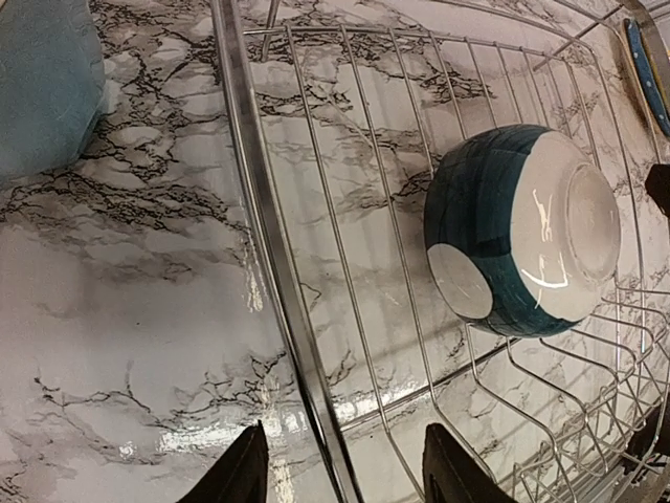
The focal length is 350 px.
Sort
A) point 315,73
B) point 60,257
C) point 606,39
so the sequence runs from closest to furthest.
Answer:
point 60,257, point 315,73, point 606,39

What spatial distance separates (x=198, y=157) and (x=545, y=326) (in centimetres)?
18.2

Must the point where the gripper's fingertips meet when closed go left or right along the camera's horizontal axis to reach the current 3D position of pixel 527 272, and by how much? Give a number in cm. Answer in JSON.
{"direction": "right", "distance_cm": 7.3}

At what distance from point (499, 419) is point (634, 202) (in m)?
0.31

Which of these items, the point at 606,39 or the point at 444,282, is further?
the point at 606,39

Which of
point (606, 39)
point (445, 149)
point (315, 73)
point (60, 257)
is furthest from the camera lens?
point (606, 39)

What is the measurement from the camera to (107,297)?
5.54 inches

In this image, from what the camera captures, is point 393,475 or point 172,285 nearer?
point 172,285

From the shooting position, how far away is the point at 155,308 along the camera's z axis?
0.15 metres

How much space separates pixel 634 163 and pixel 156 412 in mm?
528

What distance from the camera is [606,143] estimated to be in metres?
0.29

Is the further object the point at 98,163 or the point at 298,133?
the point at 298,133

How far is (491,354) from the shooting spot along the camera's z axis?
223 millimetres

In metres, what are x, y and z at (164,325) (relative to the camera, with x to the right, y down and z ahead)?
(-0.084, 0.032, 0.151)

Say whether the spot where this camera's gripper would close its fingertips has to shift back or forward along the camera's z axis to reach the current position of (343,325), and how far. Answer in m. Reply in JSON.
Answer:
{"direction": "forward", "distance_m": 0.091}

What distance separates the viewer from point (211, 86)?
0.518ft

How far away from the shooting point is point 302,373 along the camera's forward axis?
0.12 metres

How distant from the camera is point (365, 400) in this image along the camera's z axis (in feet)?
0.62

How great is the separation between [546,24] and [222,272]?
377 millimetres

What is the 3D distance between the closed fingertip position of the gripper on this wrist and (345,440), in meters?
0.10

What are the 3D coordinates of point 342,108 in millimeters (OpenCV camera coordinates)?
(1, -83, 184)

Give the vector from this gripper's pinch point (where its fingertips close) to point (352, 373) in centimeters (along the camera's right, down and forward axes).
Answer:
(0.5, 0.9, 9.2)

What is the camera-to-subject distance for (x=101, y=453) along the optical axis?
13.5 centimetres

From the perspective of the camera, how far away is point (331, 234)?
18.1cm

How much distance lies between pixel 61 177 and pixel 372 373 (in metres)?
0.19

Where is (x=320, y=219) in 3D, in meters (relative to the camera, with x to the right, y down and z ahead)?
(-0.011, -0.020, 0.179)

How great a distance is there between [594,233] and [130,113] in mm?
227
